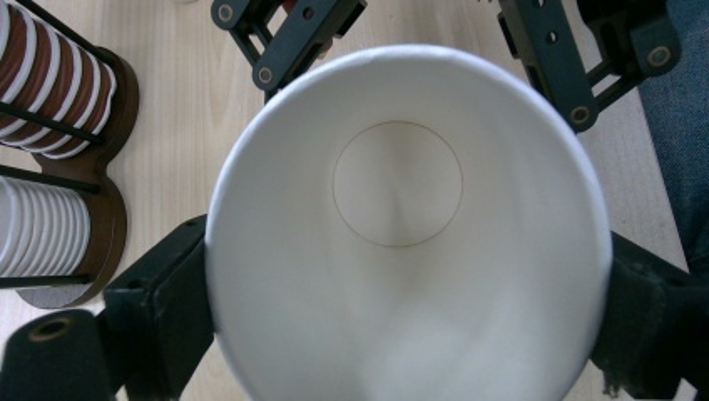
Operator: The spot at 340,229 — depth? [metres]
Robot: The spot at 340,229 sits about 0.154 metres away.
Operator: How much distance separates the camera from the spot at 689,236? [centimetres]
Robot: The spot at 689,236 sits about 24.1 centimetres away.
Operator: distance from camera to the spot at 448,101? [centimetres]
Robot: Estimated at 8.4 centimetres.
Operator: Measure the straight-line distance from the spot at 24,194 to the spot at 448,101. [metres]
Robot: I'd say 0.270 metres.
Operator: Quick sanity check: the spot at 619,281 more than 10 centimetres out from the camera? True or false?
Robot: False
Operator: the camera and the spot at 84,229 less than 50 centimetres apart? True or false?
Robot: True
